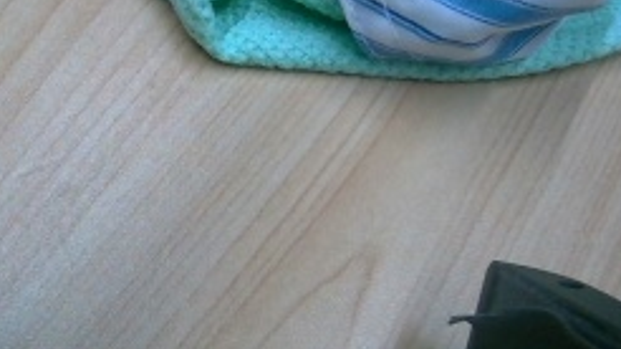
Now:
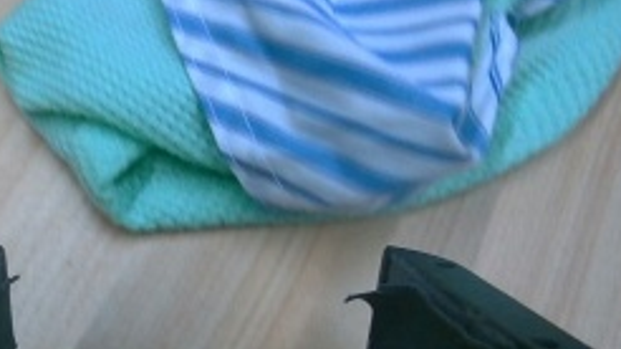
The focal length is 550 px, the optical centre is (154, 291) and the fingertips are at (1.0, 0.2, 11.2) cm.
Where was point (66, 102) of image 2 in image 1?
out of view
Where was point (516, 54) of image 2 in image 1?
out of view
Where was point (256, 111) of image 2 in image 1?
out of view
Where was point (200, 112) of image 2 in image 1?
out of view
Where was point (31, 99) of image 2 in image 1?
out of view
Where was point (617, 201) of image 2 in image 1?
out of view
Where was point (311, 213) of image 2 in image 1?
[406, 68]
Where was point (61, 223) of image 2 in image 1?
[150, 44]
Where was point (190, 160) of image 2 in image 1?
out of view
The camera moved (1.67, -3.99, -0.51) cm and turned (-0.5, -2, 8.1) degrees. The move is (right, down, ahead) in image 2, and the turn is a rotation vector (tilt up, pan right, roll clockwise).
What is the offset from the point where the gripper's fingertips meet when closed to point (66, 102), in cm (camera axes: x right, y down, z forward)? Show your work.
In image 1: out of view, so can't triangulate
Depth ≈ 12.6 cm
Right of the camera = (x - centre x) · depth / focal length = (66 - 154) · 12.6 / 550 = -2.0 cm
Down from the camera = (y - centre y) · depth / focal length = (102 - 291) · 12.6 / 550 = -4.3 cm
Offset = (right, down, depth) - fingertips = (-2.0, -4.3, 12.6) - (1.0, 0.2, 11.2) = (-3.0, -4.5, 1.4) cm
Between the fingers? no
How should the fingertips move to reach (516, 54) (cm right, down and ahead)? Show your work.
In image 1: out of view, so can't triangulate
Depth ≈ 12.9 cm
Right of the camera = (x - centre x) · depth / focal length = (516 - 154) · 12.9 / 550 = 8.5 cm
Down from the camera = (y - centre y) · depth / focal length = (54 - 291) · 12.9 / 550 = -5.6 cm
Offset = (right, down, depth) - fingertips = (8.5, -5.6, 12.9) - (1.0, 0.2, 11.2) = (7.5, -5.8, 1.7) cm
Between the fingers? no
